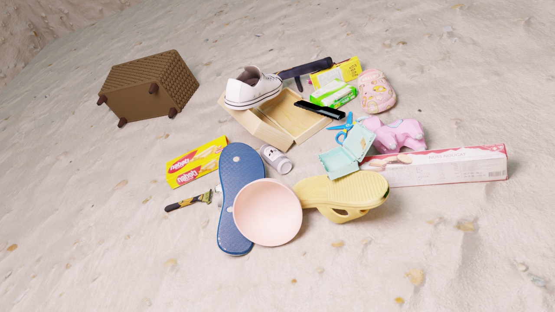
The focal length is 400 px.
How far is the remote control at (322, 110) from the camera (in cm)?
106.7
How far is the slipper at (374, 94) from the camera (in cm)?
106.7
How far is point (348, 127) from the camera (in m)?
1.028
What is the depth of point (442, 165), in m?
0.782
